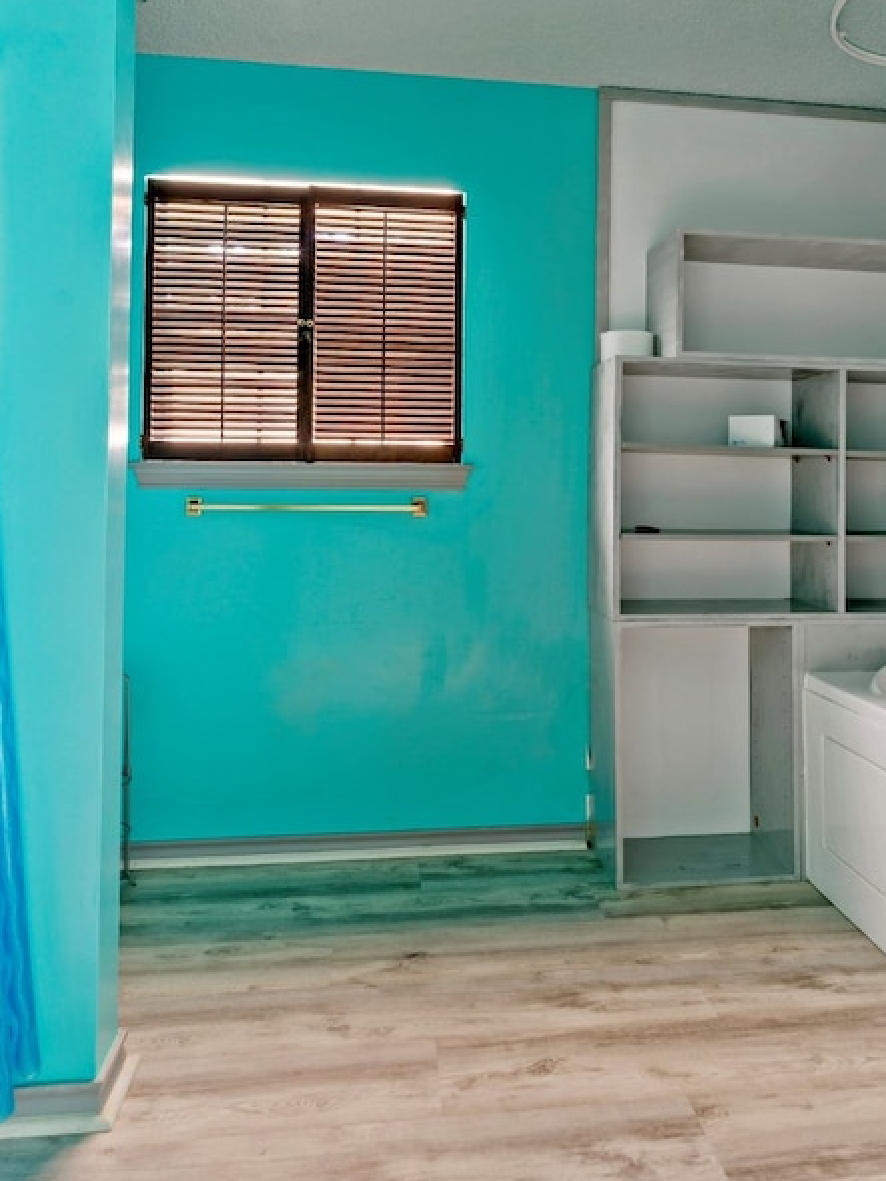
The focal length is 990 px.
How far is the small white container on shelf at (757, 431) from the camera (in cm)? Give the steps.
Opposite edges: (727, 432), (786, 431)
True size ≈ 19.0 cm
Size in pixels = √((786 − 727)² + (432 − 431)²) = 59 px
Depth = focal length × true size ÷ size in pixels = 990 × 19.0 ÷ 59 = 318.8 cm
